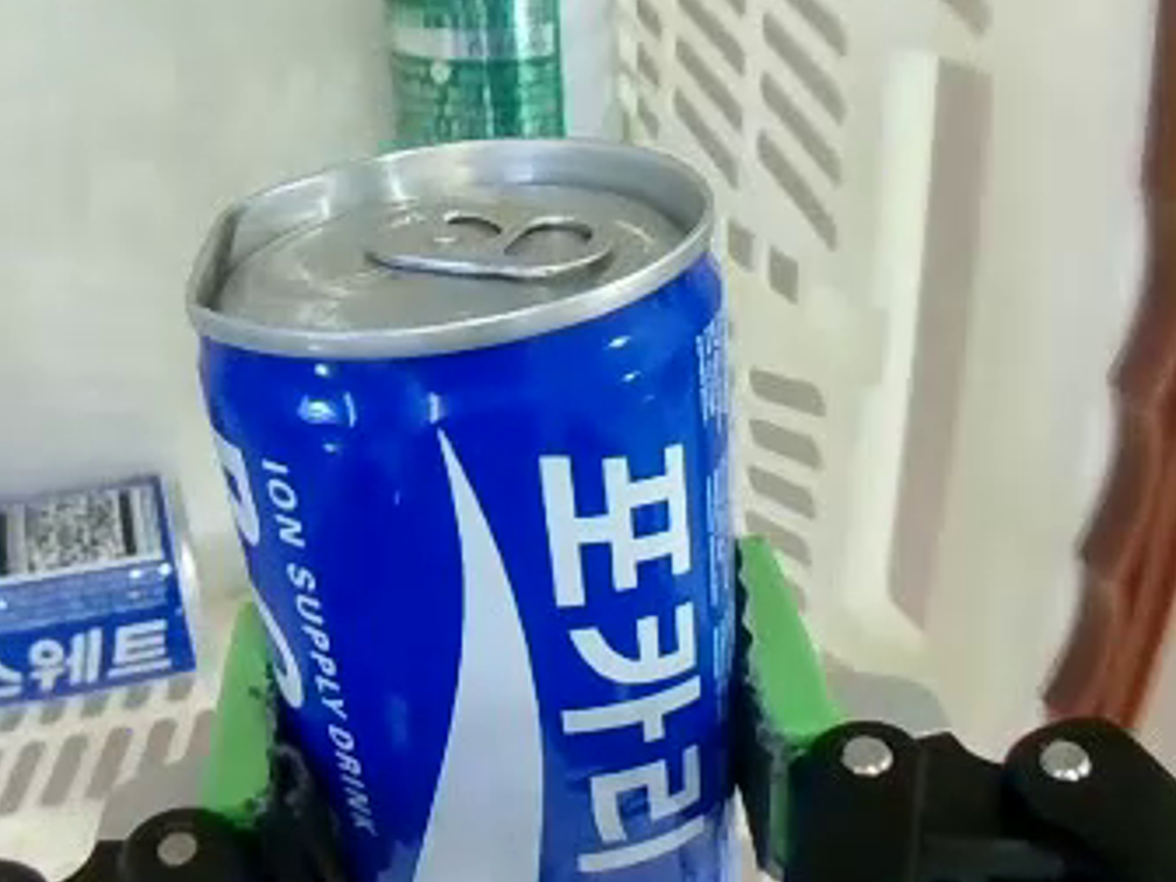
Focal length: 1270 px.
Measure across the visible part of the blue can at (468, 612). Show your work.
Physical size ≈ 4.6 cm
Edges: (267, 636), (737, 582)
Size in pixels = √((737 − 267)² + (636 − 582)²) = 473 px
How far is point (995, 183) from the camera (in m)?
0.169
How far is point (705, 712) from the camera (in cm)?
12.1
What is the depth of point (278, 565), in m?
0.116
